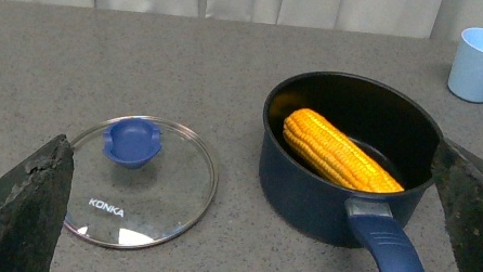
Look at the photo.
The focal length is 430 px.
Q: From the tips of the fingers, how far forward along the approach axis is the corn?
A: approx. 250 mm
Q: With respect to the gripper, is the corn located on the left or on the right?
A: right
